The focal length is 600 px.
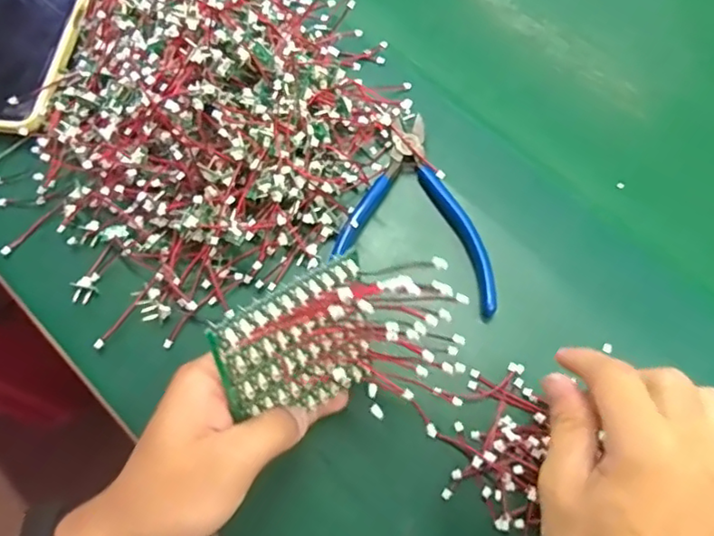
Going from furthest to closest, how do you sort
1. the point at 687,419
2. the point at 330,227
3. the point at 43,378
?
the point at 43,378, the point at 330,227, the point at 687,419

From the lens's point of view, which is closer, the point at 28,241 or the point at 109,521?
the point at 109,521

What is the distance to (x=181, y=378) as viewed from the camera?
11.16 inches

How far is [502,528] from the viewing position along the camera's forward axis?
0.319 meters

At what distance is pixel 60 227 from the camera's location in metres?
0.386

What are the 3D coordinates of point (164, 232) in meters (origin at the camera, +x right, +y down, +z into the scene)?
(-0.122, -0.023, 0.380)

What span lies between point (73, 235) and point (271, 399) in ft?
0.608

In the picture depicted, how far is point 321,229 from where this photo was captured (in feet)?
1.244

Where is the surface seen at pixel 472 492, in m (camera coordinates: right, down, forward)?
(0.063, 0.123, 0.328)

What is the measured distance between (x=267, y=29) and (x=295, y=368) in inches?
9.12

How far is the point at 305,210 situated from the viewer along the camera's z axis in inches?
15.00

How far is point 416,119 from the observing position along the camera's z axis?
16.00 inches

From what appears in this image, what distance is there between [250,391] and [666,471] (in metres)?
0.179

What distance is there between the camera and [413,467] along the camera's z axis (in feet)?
1.116

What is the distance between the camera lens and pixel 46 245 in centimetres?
38.4

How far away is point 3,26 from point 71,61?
2.49 inches

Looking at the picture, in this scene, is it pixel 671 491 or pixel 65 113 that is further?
pixel 65 113

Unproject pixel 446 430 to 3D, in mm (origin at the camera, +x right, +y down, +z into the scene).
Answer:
(51, 92, 340)

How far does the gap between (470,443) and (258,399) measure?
0.123 metres

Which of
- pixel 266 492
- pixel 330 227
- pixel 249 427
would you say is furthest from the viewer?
pixel 330 227

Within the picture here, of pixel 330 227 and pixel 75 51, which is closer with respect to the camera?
pixel 330 227

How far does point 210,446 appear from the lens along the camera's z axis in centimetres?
27.8

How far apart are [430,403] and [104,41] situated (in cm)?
33.3
